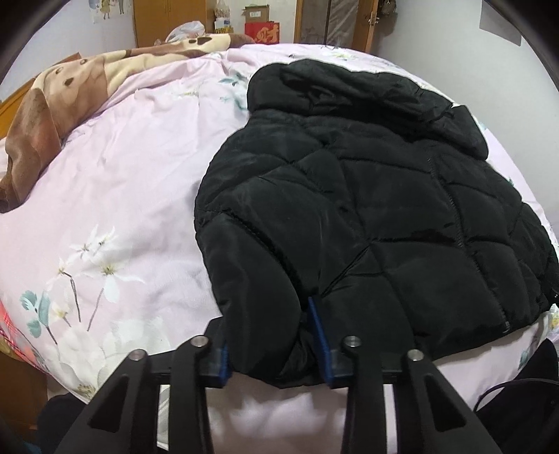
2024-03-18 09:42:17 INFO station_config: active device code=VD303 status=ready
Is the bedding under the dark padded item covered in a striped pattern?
No, the bedding has a floral pattern rather than stripes.
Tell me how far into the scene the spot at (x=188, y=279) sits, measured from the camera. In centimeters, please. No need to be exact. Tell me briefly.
About 15 centimetres.
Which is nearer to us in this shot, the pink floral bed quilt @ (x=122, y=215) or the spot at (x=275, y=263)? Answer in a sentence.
I'd say the spot at (x=275, y=263).
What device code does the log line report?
VD303
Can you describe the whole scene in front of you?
A black, padded garment is spread out on a bed with pale pink floral bedding. A tan and brown blanket is draped along the left side, and some small items sit beyond the far end of the bed. Your dark gripper fingers are visible at the bottom of the view.
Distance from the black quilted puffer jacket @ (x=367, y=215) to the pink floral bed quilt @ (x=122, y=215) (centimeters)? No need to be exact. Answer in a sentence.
The distance is about 23 centimetres.
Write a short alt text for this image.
A black quilted garment lies spread on pale pink floral bedding, with dark gripper fingers at the bottom edge.
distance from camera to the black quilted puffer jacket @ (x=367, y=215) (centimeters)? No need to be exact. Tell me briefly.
Approximately 16 centimetres.
